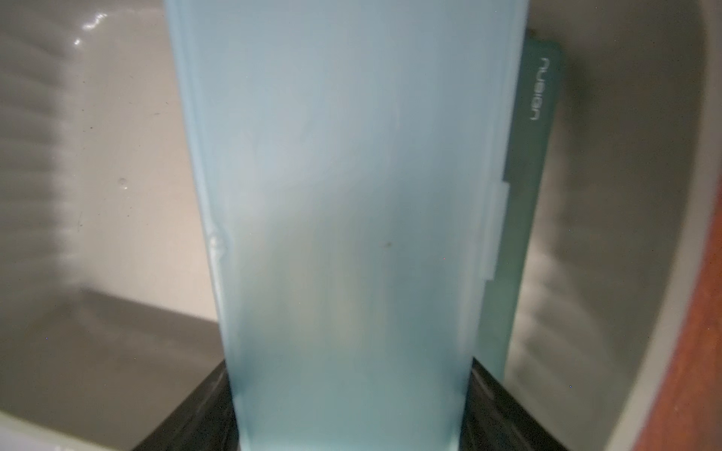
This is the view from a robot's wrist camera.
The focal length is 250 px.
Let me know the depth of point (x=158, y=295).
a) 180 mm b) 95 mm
a

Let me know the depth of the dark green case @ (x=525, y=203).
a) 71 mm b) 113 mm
b

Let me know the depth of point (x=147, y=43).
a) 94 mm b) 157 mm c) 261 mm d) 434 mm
b

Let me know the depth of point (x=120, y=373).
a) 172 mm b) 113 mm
a

